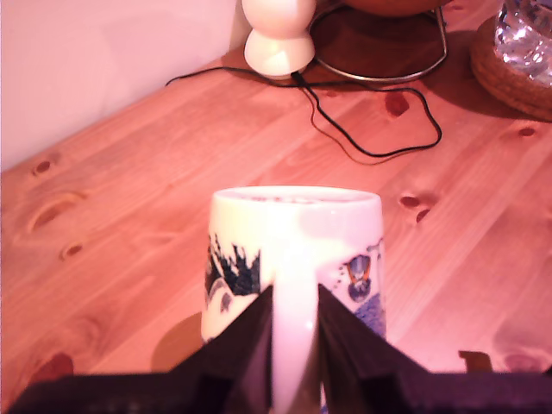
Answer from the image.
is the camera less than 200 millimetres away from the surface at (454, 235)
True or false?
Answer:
False.
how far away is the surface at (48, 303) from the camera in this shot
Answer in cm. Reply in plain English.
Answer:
From where the picture was taken, the surface at (48, 303) is about 29.5 centimetres away.
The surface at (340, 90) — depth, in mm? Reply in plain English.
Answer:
The range from the camera to the surface at (340, 90) is 449 millimetres.
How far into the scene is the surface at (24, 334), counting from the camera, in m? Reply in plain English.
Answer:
Measured from the camera, the surface at (24, 334) is 0.281 metres away.
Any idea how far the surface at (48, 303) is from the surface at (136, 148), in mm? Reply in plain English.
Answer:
Between the surface at (48, 303) and the surface at (136, 148), the distance is 168 millimetres.
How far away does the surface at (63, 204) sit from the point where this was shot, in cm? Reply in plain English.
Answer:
The surface at (63, 204) lies at roughly 35.1 centimetres from the camera.
